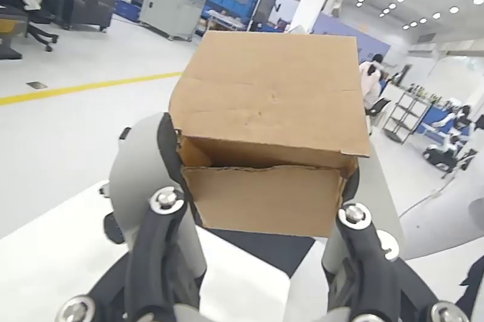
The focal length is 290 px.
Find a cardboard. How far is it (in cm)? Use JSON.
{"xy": [269, 120], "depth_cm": 11.4}
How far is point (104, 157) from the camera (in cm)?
200.1
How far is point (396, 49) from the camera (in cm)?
804.7
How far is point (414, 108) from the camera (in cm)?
673.2
